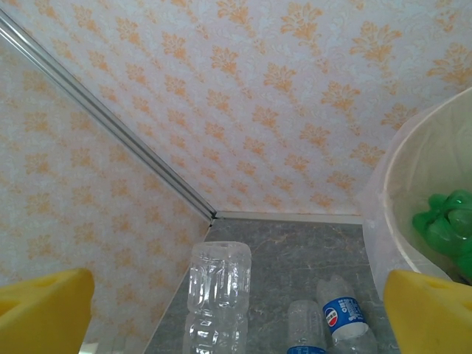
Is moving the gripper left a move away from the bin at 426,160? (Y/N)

Y

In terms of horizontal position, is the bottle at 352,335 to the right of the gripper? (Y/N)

Y

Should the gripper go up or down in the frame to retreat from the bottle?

up

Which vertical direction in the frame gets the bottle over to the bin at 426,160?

up

